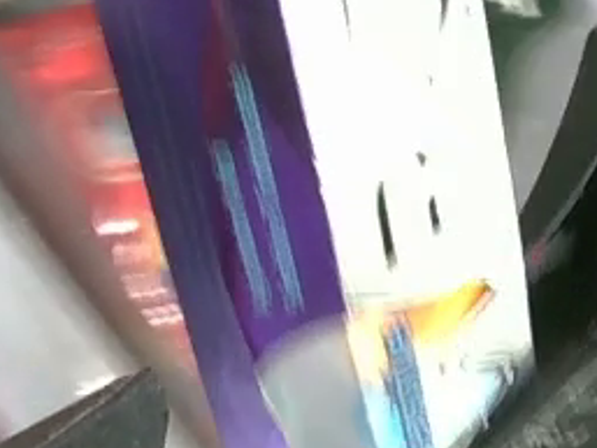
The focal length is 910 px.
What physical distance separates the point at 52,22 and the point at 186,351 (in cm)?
12.6

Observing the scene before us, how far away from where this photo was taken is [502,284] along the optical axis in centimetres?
19.1

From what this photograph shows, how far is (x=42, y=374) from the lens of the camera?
27.7 centimetres

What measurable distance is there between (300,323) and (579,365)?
7.3 cm

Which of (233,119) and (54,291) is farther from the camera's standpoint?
(54,291)

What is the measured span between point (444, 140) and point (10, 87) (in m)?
0.206

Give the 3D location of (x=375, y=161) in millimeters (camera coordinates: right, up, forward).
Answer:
(14, 11, 162)

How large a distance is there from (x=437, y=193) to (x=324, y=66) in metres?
0.037

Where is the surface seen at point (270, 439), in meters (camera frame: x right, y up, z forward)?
(-0.006, -0.046, 0.196)

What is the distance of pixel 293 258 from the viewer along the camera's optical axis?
0.553ft

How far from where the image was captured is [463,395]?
19.5cm

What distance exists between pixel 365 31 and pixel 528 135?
0.456 metres

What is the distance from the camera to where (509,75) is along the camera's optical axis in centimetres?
53.3

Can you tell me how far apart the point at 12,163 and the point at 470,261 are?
0.751 ft

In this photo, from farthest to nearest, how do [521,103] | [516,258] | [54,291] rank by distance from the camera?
1. [521,103]
2. [54,291]
3. [516,258]

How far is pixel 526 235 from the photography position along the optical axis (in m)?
0.239

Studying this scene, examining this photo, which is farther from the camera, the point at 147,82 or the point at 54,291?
the point at 54,291

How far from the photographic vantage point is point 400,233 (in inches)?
6.69

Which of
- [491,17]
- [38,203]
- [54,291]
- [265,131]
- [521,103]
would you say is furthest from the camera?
[521,103]

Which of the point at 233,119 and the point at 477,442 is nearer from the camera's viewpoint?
the point at 233,119

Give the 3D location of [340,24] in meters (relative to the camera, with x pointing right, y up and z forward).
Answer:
(0.007, 0.032, 0.150)

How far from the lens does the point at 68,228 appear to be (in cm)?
33.9

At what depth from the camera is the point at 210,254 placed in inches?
6.99
